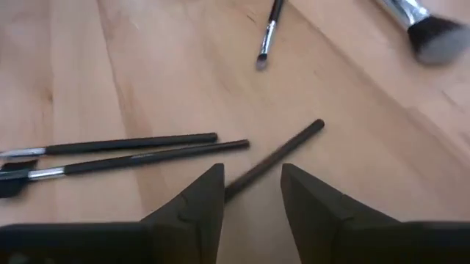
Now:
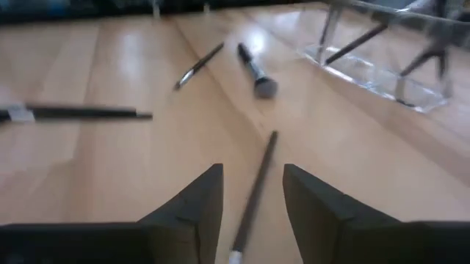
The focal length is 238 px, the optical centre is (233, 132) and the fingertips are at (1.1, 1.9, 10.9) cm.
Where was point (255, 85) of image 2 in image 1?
[415, 40]
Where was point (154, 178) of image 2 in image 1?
out of view
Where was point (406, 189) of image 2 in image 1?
out of view
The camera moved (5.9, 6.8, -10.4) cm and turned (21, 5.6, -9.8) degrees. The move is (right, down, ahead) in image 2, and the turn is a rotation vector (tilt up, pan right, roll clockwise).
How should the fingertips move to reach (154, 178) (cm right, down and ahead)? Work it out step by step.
Match in image 1: out of view, so can't triangulate
Estimated depth ≈ 16.7 cm
Right of the camera = (x - centre x) * depth / focal length = (154 - 233) * 16.7 / 238 = -5.5 cm
Down from the camera = (y - centre y) * depth / focal length = (178 - 132) * 16.7 / 238 = 3.2 cm
Offset = (right, down, depth) - fingertips = (-5.5, 3.2, 16.7) - (1.1, 1.9, 10.9) = (-6.6, 1.3, 5.8) cm
If I closed now, would that point be between the fingertips? no
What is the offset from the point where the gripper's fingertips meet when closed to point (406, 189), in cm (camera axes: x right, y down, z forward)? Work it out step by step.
Match in image 1: out of view, so can't triangulate
Estimated depth ≈ 16.2 cm
Right of the camera = (x - centre x) * depth / focal length = (406 - 233) * 16.2 / 238 = 11.8 cm
Down from the camera = (y - centre y) * depth / focal length = (189 - 132) * 16.2 / 238 = 3.9 cm
Offset = (right, down, depth) - fingertips = (11.8, 3.9, 16.2) - (1.1, 1.9, 10.9) = (10.7, 2.0, 5.3) cm
If I closed now, would that point be between the fingertips? no
